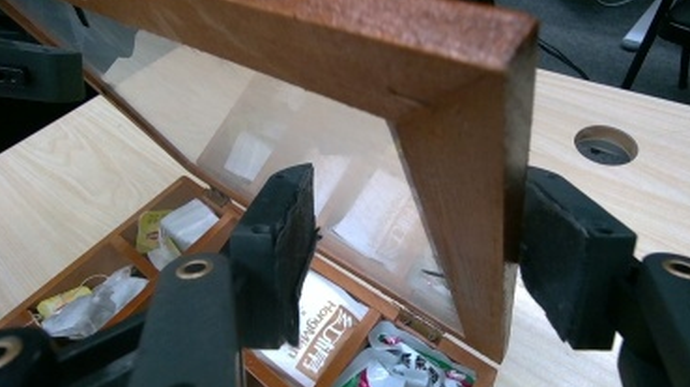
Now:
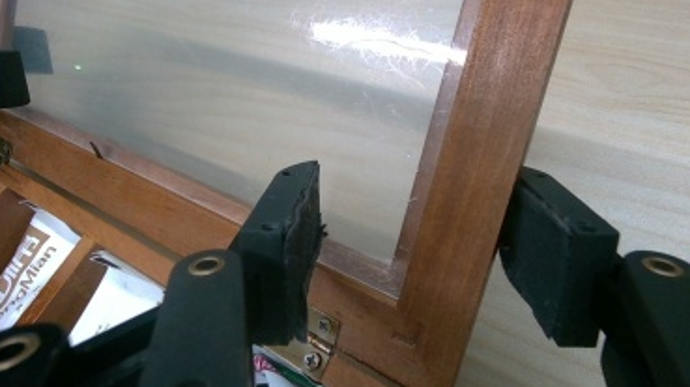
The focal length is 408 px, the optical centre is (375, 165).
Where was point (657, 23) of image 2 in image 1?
[622, 198]
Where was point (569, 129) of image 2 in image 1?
hidden
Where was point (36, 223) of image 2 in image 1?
hidden
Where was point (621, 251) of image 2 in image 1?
hidden
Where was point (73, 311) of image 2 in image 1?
hidden
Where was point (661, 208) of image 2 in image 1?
hidden
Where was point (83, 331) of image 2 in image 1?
hidden
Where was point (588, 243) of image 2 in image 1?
on the gripper
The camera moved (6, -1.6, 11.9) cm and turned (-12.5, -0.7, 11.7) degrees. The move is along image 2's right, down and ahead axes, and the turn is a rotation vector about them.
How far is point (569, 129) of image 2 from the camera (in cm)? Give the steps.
In image 1: hidden, so can't triangulate
Depth ≈ 17.2 cm
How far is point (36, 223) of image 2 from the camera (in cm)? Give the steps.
In image 1: hidden, so can't triangulate
Depth ≈ 17.1 cm
